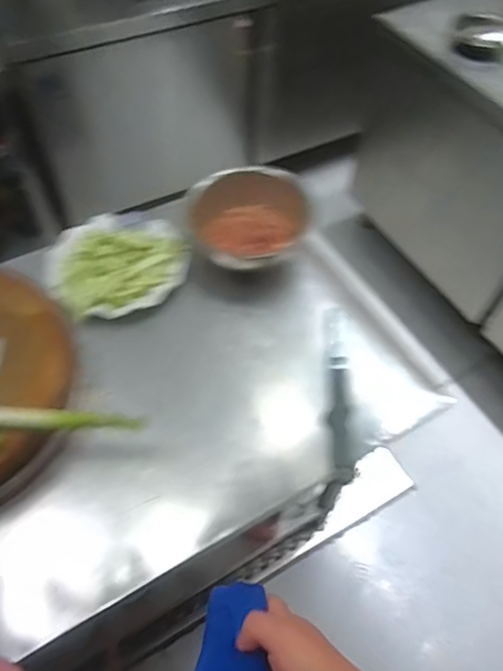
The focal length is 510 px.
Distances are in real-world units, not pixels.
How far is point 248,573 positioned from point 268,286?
0.861 m

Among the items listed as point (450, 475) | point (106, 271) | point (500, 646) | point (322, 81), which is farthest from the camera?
point (322, 81)

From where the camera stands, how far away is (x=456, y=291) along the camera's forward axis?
1.660m

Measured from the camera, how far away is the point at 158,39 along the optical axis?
150.4 cm

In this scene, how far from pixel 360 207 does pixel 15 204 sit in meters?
1.236

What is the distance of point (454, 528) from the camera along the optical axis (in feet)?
4.708

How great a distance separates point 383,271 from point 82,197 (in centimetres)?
115.1

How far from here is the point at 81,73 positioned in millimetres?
1461

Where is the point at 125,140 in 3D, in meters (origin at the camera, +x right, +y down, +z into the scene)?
(-0.425, -0.656, 1.725)

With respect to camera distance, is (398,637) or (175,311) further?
(398,637)

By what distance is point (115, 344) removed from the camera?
2.636 ft

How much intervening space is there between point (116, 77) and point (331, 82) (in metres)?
0.724

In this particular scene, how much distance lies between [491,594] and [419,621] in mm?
206

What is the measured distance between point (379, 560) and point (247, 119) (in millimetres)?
1512

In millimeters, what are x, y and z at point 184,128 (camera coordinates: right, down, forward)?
(-234, -728, 1794)

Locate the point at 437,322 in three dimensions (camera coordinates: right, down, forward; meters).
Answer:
(0.689, -0.049, 1.894)

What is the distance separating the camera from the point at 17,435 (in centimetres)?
62.9

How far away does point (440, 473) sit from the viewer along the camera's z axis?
4.969 ft

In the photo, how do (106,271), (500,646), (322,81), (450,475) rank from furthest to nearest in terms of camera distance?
1. (322,81)
2. (450,475)
3. (500,646)
4. (106,271)

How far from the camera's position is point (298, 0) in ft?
5.093

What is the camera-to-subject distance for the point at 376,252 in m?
2.010

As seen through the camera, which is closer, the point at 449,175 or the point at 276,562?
the point at 276,562

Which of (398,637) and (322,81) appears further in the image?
(322,81)
